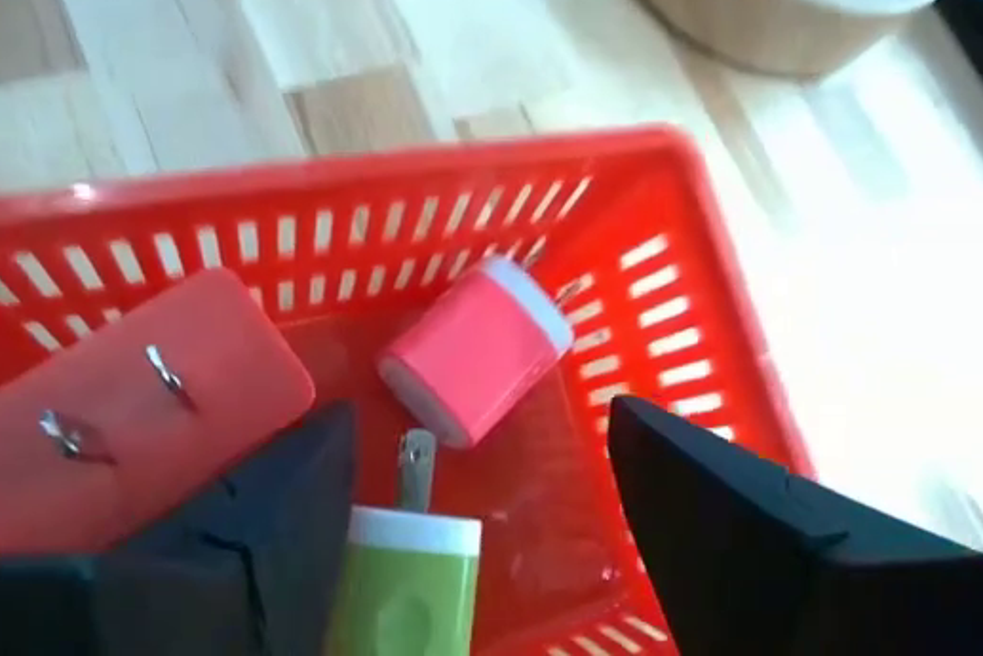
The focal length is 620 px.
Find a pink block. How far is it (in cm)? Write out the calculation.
Position in the image: (485, 343)
Edges: (433, 306), (520, 397)
Size in pixels = √((520 - 433)² + (397 - 306)²) = 126 px
Real size ≈ 2.7 cm
Depth = focal length · real size / size in pixels = 620 · 2.7 / 126 = 13.3 cm
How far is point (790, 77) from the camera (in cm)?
22.1
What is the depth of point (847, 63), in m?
0.224
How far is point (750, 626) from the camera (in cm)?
6.8
